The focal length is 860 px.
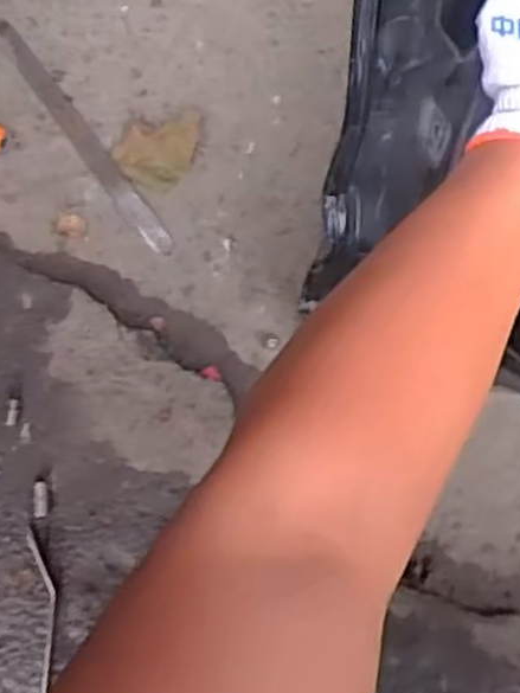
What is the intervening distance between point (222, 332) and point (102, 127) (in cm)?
20.0

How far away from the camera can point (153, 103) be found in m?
0.719

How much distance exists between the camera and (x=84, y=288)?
0.705 m

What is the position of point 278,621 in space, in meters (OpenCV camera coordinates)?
(0.004, 0.080, 0.290)

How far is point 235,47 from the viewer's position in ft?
2.429

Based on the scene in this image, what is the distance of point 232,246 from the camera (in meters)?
0.724

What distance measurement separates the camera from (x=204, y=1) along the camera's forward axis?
0.734m

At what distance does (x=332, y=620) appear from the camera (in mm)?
306

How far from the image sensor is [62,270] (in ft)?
2.297

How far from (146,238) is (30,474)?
0.670 feet

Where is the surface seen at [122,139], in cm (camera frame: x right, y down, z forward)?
(-11.7, -17.6, 71.3)

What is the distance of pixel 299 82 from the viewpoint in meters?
0.752

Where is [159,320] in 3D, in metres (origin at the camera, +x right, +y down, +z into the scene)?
(-0.083, -0.023, 0.713)

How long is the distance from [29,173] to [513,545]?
47.1 centimetres

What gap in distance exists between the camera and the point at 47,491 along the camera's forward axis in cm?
66.7
